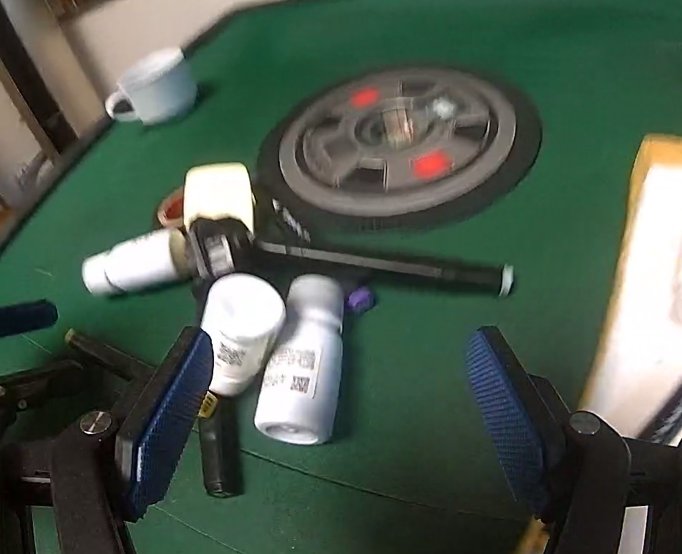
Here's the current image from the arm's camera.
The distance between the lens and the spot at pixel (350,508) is 6.7 inches.
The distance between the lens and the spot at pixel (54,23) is 52.7 inches.
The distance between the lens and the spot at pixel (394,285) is 9.3 inches.
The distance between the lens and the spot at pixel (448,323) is 8.4 inches.
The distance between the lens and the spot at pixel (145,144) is 16.9 inches.
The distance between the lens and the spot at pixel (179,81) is 16.7 inches.
